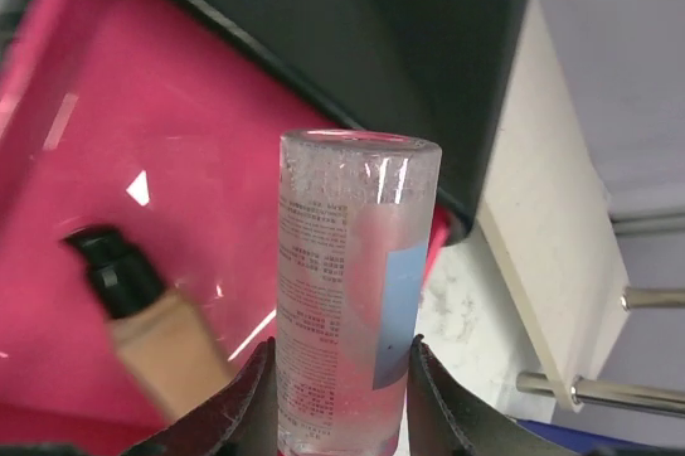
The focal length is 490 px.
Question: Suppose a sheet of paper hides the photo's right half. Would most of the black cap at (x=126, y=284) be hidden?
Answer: no

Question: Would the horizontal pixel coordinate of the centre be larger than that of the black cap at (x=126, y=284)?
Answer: yes

